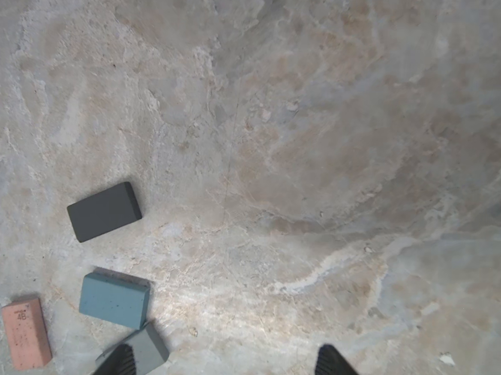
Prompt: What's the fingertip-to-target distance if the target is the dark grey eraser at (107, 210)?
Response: 5 in

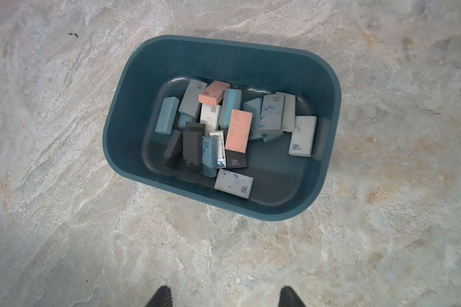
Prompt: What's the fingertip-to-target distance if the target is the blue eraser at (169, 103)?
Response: 10 in

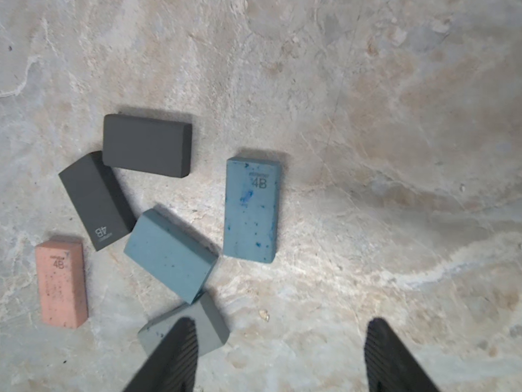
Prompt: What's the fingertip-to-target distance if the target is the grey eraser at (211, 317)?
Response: 3 in

